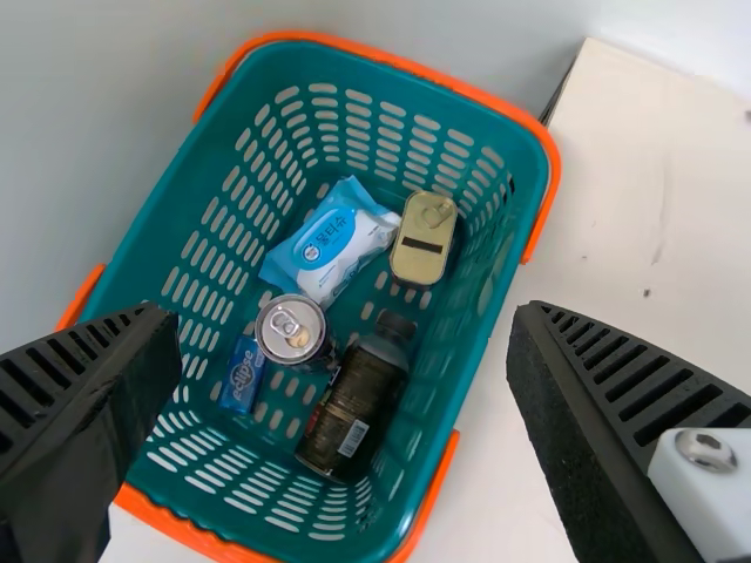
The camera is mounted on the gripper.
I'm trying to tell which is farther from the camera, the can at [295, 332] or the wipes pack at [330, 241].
The wipes pack, by depth.
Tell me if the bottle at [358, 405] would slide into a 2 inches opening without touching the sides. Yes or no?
No.
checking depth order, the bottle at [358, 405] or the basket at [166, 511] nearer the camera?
The basket is the nearer one.
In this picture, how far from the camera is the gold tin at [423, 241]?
18.8 inches, roughly.
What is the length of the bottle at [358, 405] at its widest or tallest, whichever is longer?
around 6.4 inches
